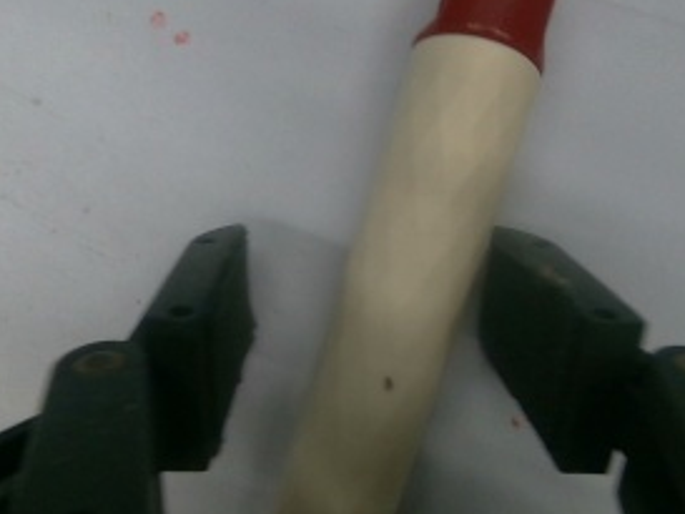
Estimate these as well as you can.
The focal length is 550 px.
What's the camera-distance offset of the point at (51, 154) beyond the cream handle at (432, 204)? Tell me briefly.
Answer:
Around 26 mm, I think.
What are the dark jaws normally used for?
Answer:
They are used for gripping and picking up objects.
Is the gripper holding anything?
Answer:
It doesn't appear to be; its jaws are open on either side of an object, though the right one may be touching it.
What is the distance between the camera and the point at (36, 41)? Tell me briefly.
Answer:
109 mm or so.
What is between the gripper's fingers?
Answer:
A cream rod with a red end.
